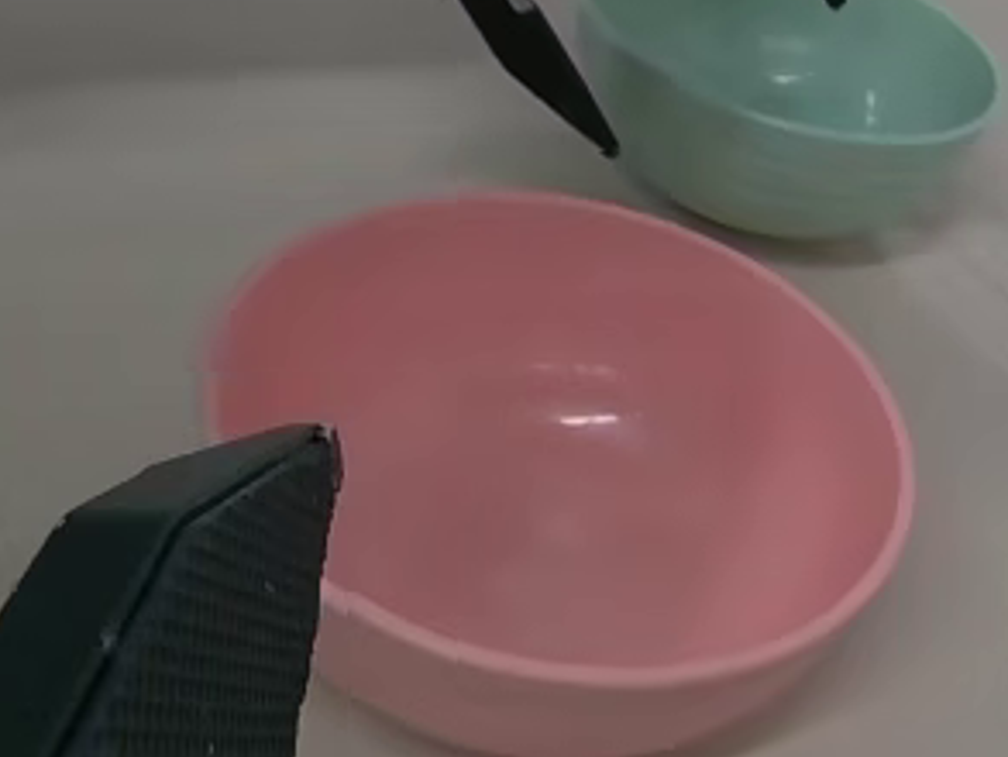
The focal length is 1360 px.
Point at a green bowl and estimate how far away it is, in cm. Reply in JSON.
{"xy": [803, 160], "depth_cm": 37.7}
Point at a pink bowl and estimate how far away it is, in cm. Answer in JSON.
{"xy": [627, 490], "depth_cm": 30.2}
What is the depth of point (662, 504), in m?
0.300
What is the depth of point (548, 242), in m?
0.308
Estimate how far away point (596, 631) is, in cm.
26.9
